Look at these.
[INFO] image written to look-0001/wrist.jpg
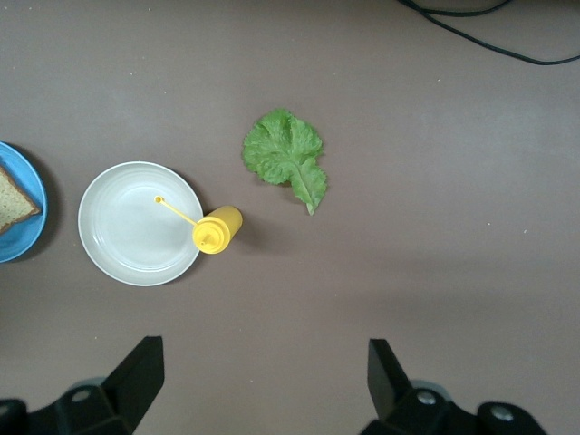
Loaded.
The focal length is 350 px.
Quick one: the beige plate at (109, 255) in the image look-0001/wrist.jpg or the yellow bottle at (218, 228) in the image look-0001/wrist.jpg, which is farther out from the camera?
the beige plate
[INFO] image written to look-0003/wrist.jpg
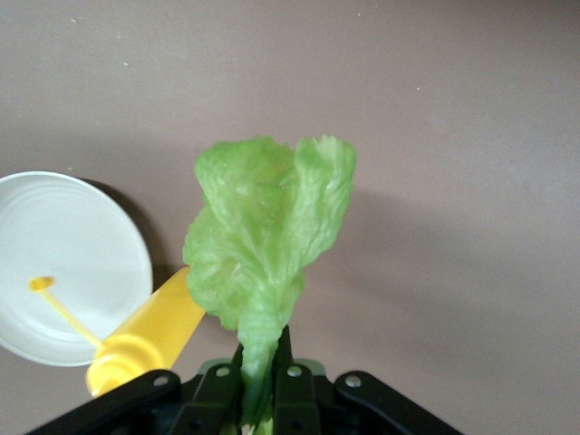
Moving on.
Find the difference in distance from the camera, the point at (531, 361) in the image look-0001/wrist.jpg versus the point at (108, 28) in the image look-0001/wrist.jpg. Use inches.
3.5 inches
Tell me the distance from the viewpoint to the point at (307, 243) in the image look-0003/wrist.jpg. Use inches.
5.3 inches
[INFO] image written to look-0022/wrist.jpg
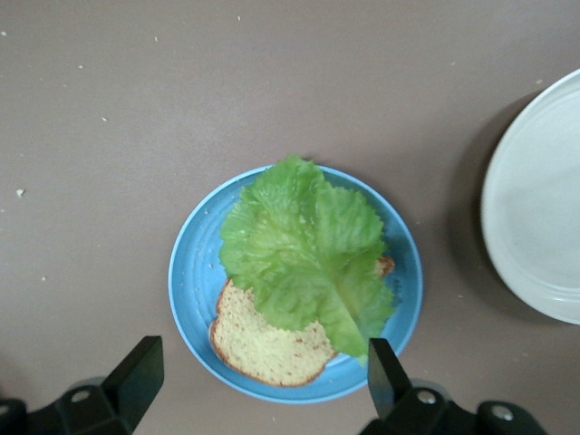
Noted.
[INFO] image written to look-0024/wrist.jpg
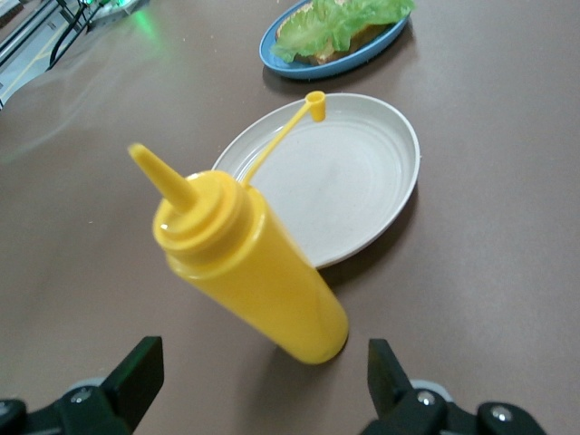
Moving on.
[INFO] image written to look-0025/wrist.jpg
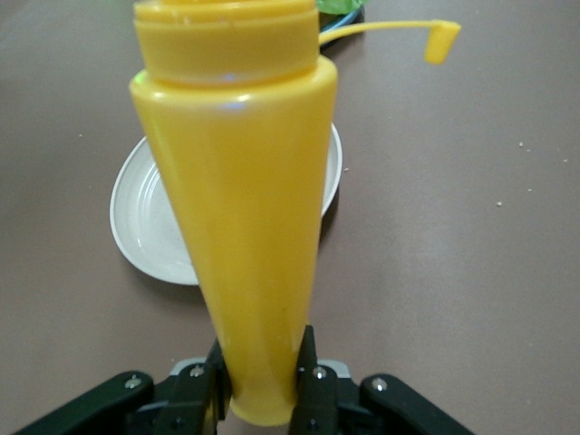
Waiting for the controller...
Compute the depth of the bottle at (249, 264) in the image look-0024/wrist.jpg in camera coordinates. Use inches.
5.2 inches
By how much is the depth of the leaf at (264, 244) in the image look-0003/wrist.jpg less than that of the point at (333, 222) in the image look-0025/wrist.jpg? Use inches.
5.4 inches
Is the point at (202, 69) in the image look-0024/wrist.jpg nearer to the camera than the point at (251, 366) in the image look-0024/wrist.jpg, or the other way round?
the point at (251, 366) in the image look-0024/wrist.jpg
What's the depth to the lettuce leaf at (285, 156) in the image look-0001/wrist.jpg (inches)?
21.6 inches
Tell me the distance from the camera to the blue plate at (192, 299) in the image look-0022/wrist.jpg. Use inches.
11.5 inches
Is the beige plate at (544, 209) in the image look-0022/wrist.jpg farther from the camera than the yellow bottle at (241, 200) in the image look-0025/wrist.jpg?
yes
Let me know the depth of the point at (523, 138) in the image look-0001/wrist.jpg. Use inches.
22.3 inches
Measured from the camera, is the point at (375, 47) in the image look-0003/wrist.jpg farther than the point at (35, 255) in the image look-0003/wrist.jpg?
no
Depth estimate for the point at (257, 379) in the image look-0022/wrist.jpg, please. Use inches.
11.4 inches
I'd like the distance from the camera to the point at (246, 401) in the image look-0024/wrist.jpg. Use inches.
9.3 inches
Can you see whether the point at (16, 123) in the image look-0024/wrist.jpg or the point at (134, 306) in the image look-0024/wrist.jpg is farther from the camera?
the point at (16, 123) in the image look-0024/wrist.jpg
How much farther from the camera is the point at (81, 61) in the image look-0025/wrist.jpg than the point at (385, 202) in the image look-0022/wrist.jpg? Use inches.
9.2 inches
